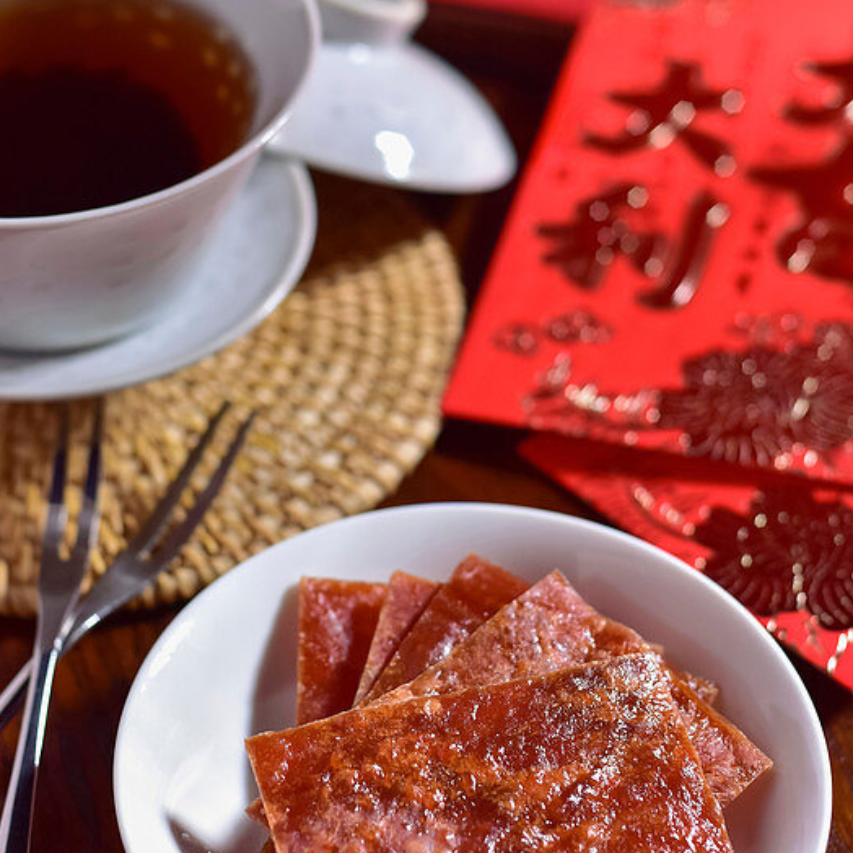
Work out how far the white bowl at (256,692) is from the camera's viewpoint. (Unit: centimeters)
Close to 42.1 centimeters.
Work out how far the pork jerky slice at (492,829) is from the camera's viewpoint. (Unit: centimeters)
Close to 38.3 centimeters.
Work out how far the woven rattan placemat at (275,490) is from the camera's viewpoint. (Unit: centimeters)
Close to 47.3 centimeters.
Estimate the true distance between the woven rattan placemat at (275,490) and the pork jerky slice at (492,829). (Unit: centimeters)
Roughly 10.9 centimeters in a straight line.
